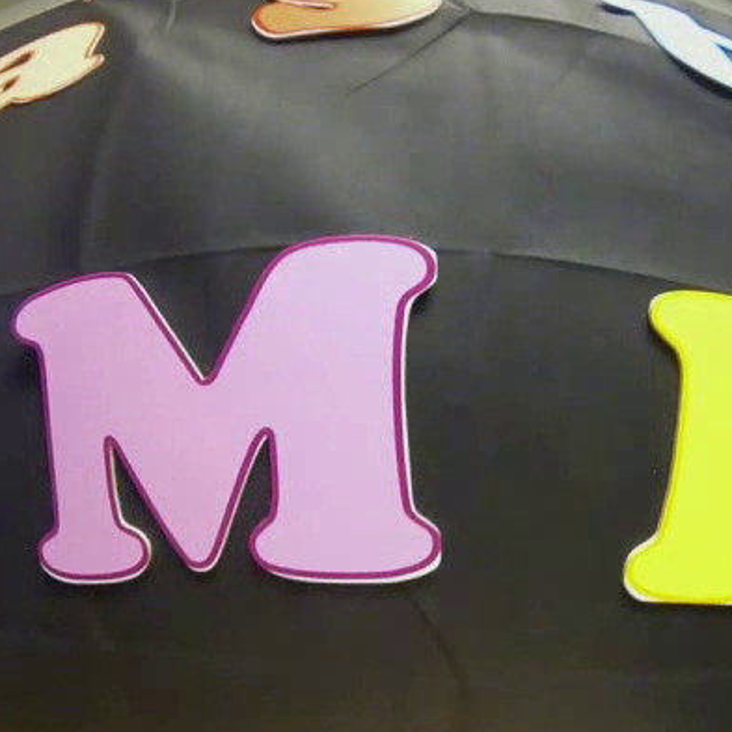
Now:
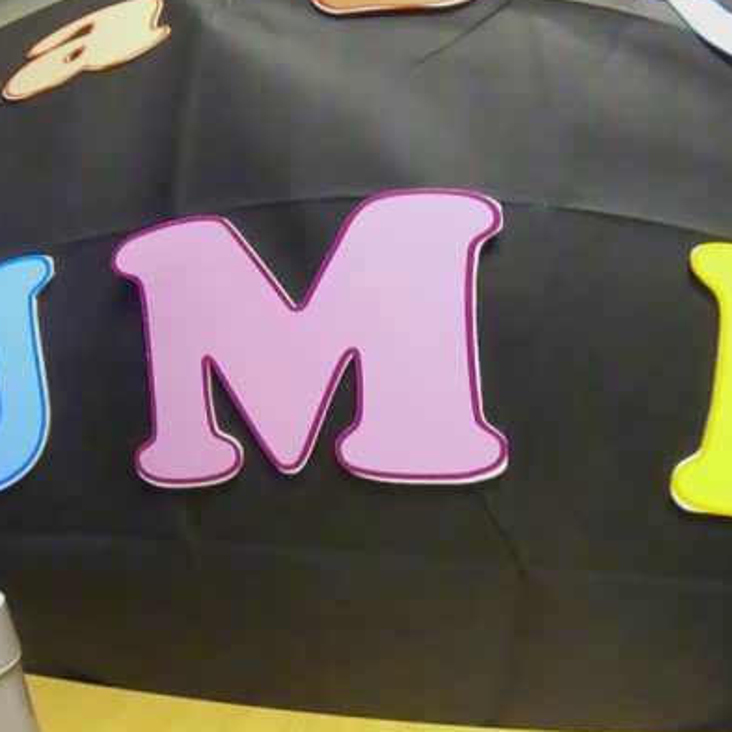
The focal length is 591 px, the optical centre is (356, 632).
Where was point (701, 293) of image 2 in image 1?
[660, 349]
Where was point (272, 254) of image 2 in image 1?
[180, 316]
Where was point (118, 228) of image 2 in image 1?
[24, 284]
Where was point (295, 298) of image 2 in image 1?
[203, 369]
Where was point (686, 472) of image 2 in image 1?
[641, 558]
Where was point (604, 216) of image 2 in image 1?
[553, 266]
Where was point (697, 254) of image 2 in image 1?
[657, 304]
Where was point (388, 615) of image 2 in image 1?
[315, 717]
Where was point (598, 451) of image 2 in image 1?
[543, 538]
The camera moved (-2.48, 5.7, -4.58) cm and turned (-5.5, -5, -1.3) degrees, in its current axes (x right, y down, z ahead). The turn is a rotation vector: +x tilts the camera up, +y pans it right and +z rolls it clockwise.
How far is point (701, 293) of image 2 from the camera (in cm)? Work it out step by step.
In image 1: (660, 349)
Lens distortion: too large to triangulate
Depth ≈ 36.4 cm
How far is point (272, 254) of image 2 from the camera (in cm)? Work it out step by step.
In image 1: (180, 316)
Lens distortion: too large to triangulate
Depth ≈ 41.5 cm
